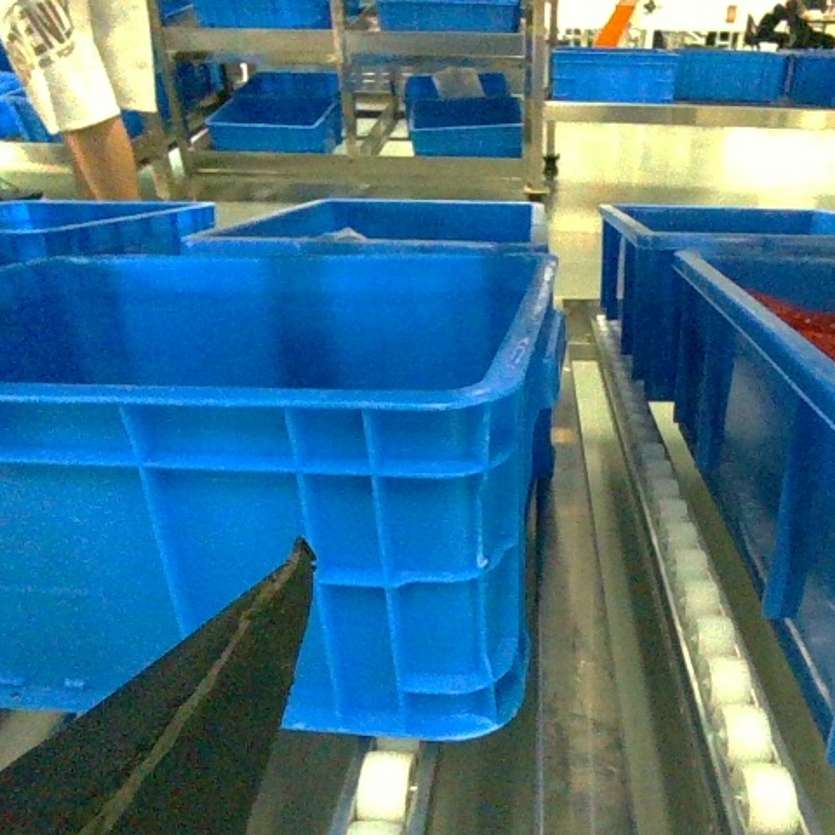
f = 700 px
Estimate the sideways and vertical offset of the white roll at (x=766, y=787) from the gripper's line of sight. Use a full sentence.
To face the white roll at (x=766, y=787) head-on, the hand should translate 9.3 centimetres right and 20.5 centimetres down.
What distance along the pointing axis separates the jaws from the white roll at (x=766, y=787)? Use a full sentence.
Only counting the approach direction, the white roll at (x=766, y=787) is forward of the fingertip plane by 10.2 centimetres.
